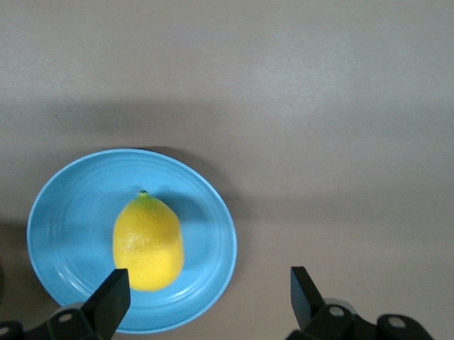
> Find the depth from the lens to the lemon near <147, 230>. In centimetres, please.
22.1cm
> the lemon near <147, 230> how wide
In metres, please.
0.057m
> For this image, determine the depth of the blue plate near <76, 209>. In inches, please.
10.1in
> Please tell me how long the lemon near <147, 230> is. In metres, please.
0.082m
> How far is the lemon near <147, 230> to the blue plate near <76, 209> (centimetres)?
8.7cm
